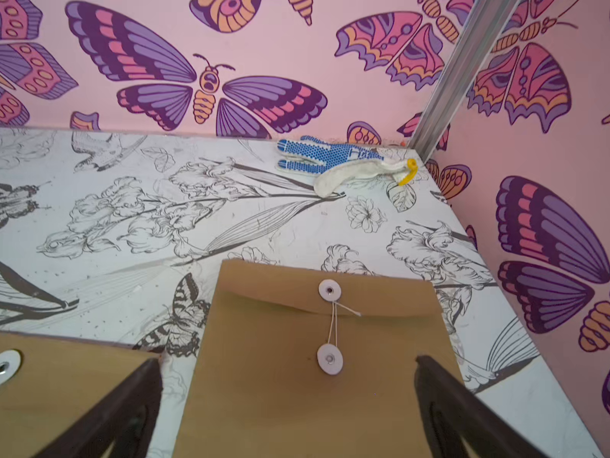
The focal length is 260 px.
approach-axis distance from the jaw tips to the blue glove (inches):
13.8
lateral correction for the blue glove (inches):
right by 2.1
